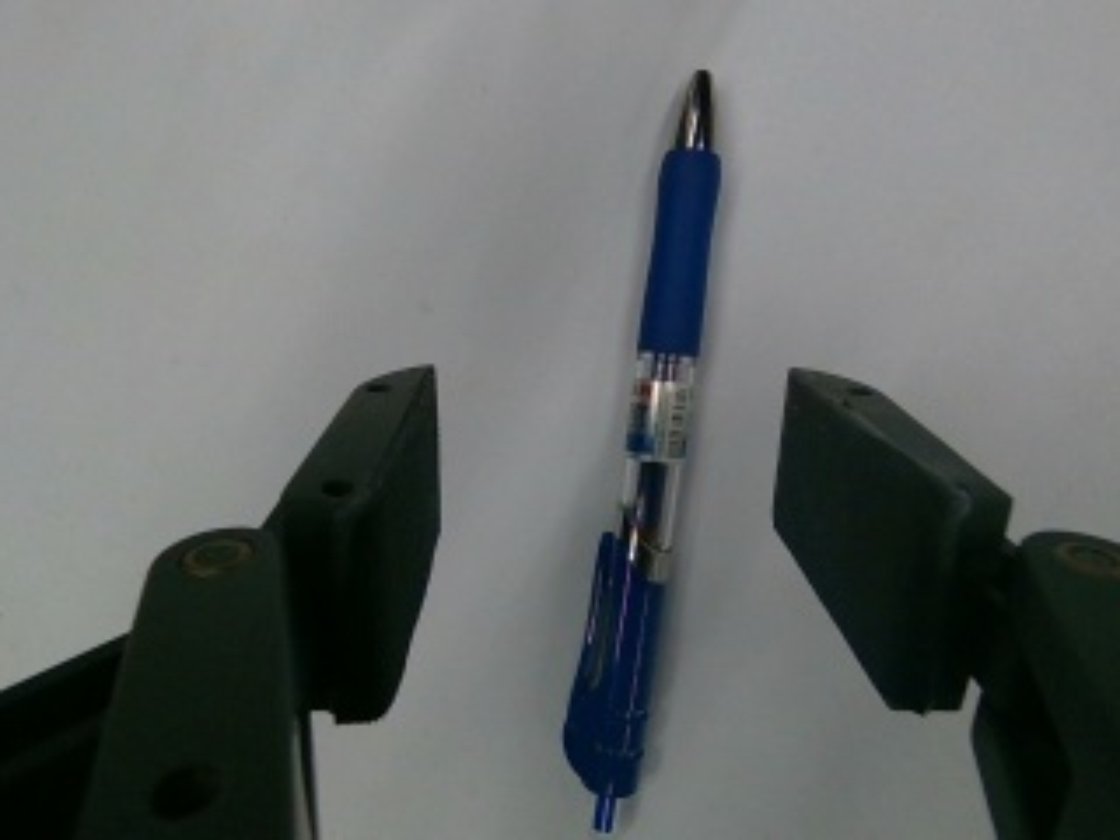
Query: How much is the width of the blue rubber grip located at (670, 330) (centimeters)?
Result: 1.1
Query: The blue rubber grip located at (670, 330) — real length (centimeters)?
Result: 3.8
Query: What's the distance to the blue rubber grip located at (670, 330) from the camera position (centimeters)?
Result: 14.5
